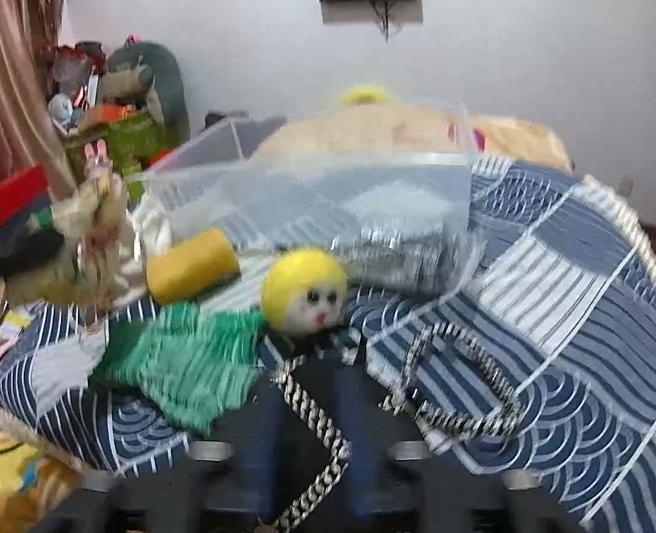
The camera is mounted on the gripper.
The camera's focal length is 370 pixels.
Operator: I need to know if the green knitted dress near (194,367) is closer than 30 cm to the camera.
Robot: yes
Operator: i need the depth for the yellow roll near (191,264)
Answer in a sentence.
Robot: It's 24.1 cm away.
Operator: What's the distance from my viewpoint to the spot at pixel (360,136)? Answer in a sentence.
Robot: The depth is 76.7 cm.
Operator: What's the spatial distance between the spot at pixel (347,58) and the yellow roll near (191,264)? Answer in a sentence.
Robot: They're about 149.9 cm apart.
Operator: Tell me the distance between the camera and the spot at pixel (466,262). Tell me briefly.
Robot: Roughly 21.2 cm.
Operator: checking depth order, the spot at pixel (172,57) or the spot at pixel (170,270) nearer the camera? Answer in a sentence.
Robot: The spot at pixel (170,270) is in front.
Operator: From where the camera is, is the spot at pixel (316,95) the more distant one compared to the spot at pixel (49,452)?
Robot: yes
